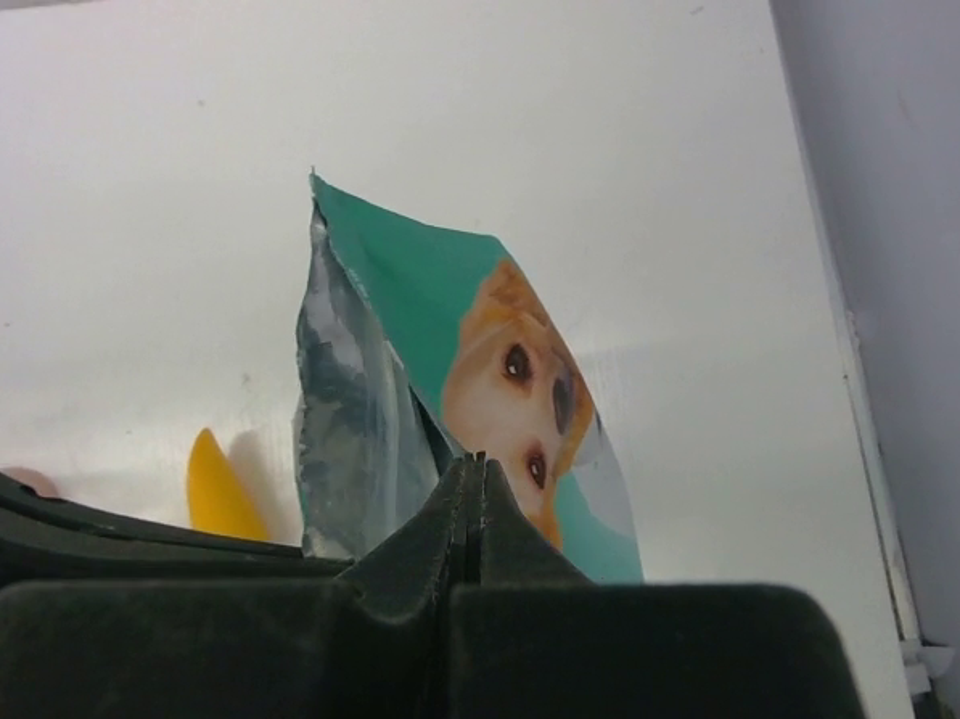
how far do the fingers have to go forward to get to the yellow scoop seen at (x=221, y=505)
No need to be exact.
~14 cm
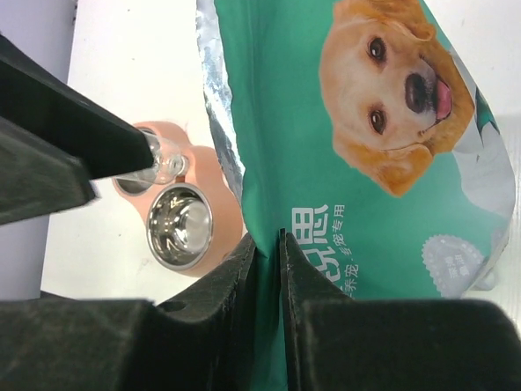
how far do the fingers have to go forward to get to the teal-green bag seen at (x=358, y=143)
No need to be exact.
~5 cm
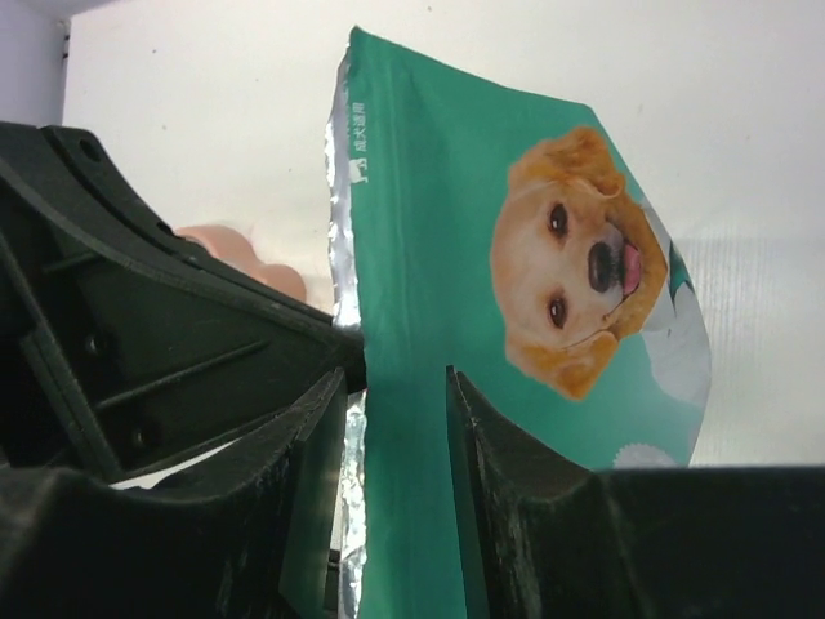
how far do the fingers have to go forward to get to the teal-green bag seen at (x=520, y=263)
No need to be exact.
~6 cm
